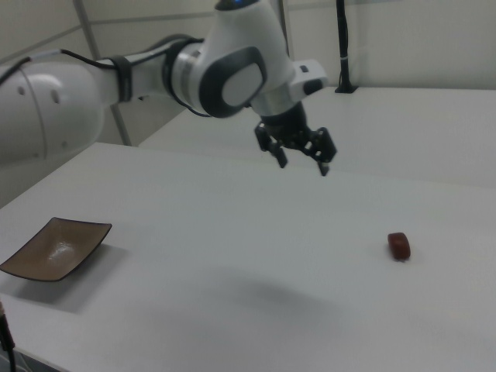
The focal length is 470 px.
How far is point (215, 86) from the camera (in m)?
0.635
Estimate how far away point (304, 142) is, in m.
0.813
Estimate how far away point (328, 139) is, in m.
0.802
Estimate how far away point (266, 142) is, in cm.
89.6
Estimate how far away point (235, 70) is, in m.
0.636
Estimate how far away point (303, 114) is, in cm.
78.6
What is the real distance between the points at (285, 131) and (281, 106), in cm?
5.5
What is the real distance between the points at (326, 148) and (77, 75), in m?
0.426
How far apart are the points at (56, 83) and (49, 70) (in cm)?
2.3
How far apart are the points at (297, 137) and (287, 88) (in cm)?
11.2
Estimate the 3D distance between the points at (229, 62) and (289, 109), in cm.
16.3
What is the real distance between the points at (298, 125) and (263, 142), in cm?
11.0
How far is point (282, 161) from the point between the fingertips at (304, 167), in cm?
4.5
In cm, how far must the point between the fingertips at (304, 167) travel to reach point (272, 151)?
6.9
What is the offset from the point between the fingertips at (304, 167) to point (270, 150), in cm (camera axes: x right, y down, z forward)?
-6.4, -3.2, -0.9
